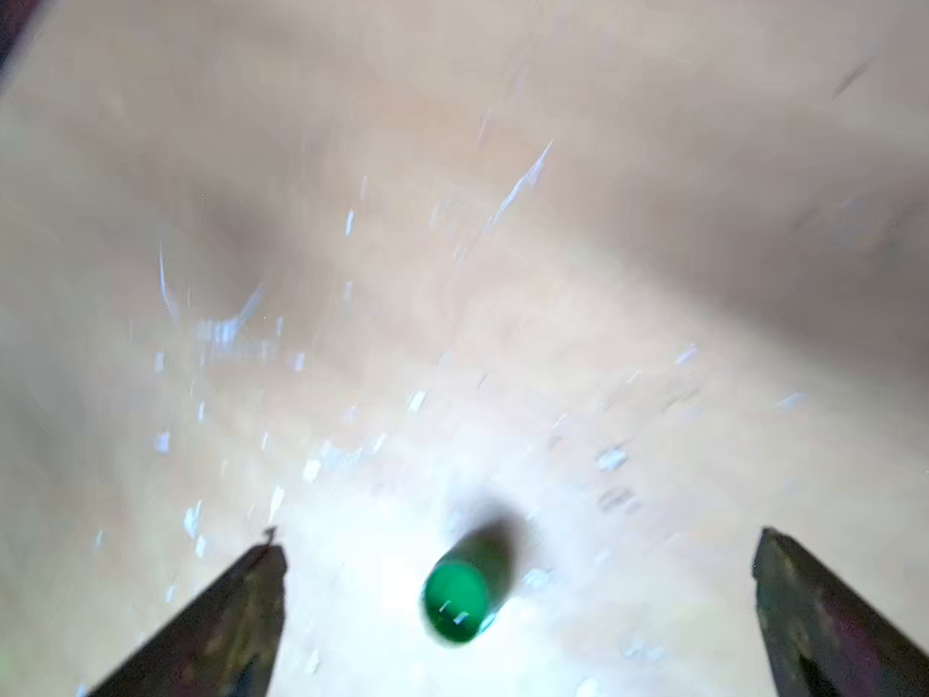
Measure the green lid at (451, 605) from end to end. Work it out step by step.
True size ≈ 3.0 cm
Opposite edges: (431, 625), (483, 574)
Size in pixels = √((483 − 431)² + (625 − 574)²) = 73 px
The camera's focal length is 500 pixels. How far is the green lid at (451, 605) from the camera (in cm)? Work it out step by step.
Distance from the camera = focal length × true size ÷ size in pixels = 500 × 3.0 ÷ 73 = 20.5 cm
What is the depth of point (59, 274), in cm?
34.6
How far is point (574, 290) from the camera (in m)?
0.249
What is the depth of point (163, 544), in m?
0.283
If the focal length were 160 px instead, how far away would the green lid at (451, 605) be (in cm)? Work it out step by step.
Distance from the camera = focal length × true size ÷ size in pixels = 160 × 3.0 ÷ 73 = 6.6 cm
